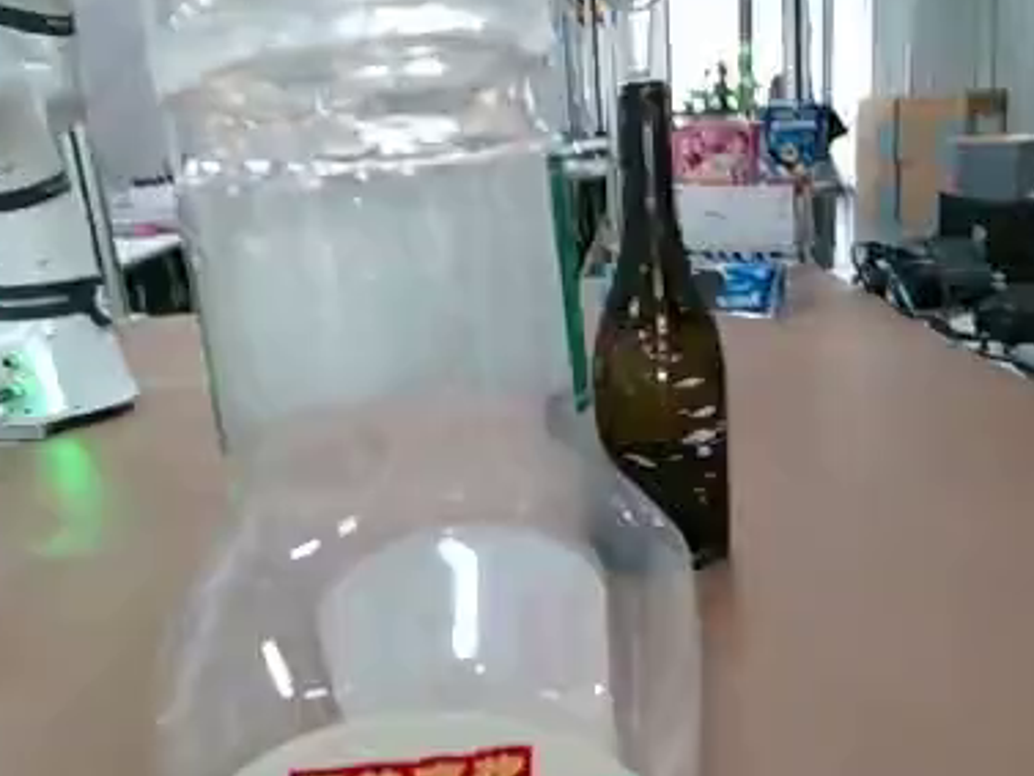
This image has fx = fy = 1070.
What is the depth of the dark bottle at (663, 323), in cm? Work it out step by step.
True size ≈ 7.2 cm
Endpoints: (598, 328), (715, 320)
Size in the image = √((715 - 598)² + (328 - 320)²) = 117 px
Depth = focal length · true size / size in the image = 1070 · 7.2 / 117 = 65.8 cm
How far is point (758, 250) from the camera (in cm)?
145.3
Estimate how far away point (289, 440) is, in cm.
10.4
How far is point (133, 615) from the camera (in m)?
0.67
